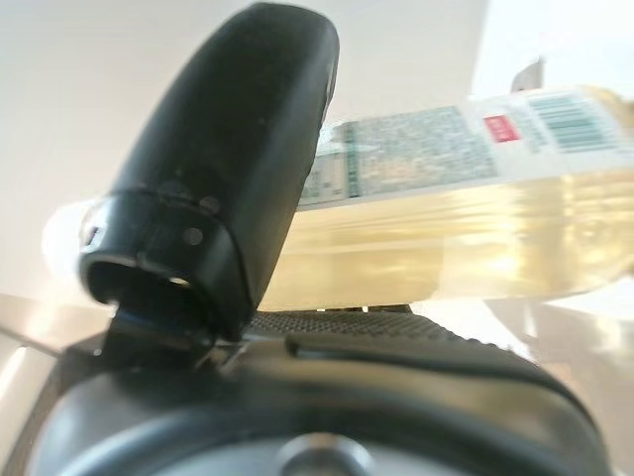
- depth from camera for the spot at (x=343, y=87)
- 0.203 m
